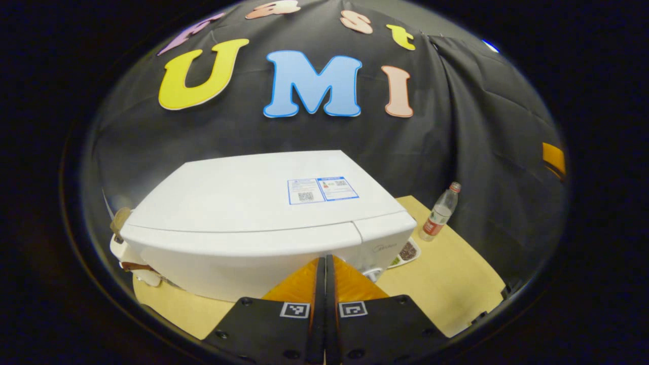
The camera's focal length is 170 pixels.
**What distance separates the white microwave at 253,203 from the surface at 260,288? Tell me briefly.**
Best guess: 13.3 cm.

**What depth does the camera see the white microwave at 253,203 at? Answer in a sentence.**
It's about 18.5 cm away.

**How far is the surface at 372,120 from the surface at 361,226? Answer in a sentence.**
They're about 57.2 cm apart.

